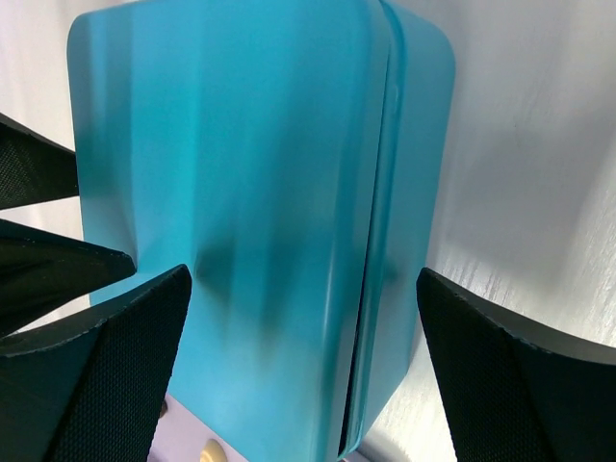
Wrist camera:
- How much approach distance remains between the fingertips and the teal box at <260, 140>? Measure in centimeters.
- 1.5 centimeters
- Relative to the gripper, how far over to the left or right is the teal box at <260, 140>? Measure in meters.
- left 0.013 meters
